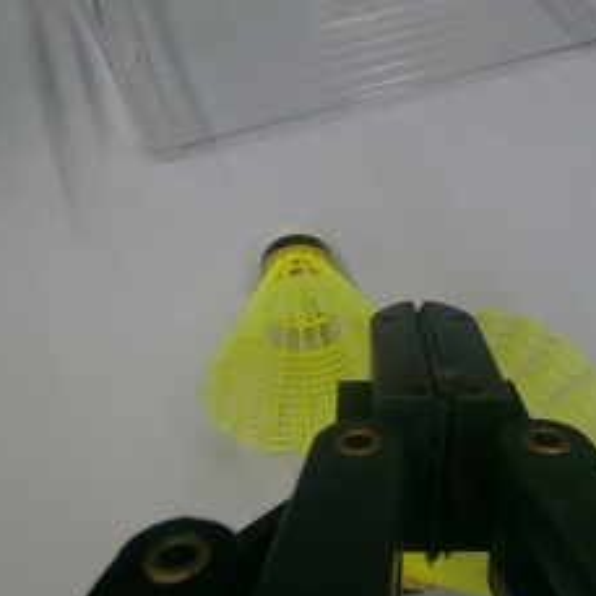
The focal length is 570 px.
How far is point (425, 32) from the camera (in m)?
0.299
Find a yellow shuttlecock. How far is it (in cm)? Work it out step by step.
Pixel: (298, 344)
Endpoints: (254, 445), (335, 271)
Apparent size = √((335 − 254)² + (445 − 271)²) = 192 px
Real size ≈ 6.5 cm
Depth = focal length × real size / apparent size = 570 × 6.5 / 192 = 19.3 cm
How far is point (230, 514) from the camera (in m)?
0.181
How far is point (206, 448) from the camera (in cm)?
19.1
